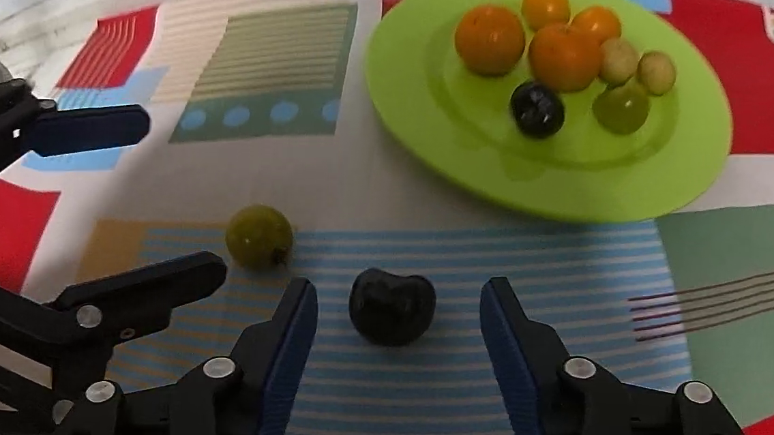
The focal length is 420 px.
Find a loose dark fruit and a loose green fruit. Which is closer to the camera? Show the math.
Loose dark fruit: at (393, 305), depth ≈ 13.5 cm
Loose green fruit: at (259, 238), depth ≈ 15.7 cm
Comparison: 13.5 < 15.7
Answer: loose dark fruit
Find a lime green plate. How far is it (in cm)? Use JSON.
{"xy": [685, 141], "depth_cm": 18.2}
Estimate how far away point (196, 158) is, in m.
0.216
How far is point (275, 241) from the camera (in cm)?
16.0
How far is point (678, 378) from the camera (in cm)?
12.5
